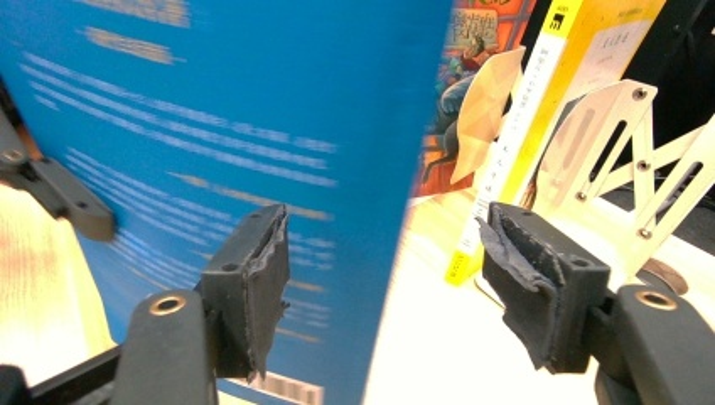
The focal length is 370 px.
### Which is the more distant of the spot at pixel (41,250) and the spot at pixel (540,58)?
The spot at pixel (41,250).

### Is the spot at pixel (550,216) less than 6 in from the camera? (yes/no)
No.

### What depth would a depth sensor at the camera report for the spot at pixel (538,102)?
Around 8.1 in.

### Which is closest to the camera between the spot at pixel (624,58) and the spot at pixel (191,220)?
The spot at pixel (191,220).

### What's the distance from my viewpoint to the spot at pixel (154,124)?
Around 4.9 in.

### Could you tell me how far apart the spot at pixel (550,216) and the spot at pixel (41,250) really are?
Around 19.0 in.

